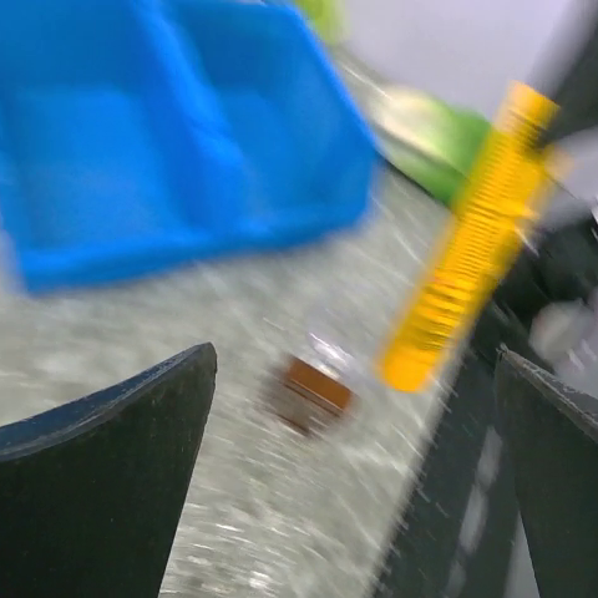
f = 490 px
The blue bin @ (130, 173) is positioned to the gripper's left.
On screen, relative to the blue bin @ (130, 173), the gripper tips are lower.
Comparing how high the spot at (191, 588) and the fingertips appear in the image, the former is lower.
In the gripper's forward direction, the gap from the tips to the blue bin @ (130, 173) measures 11.7 inches.
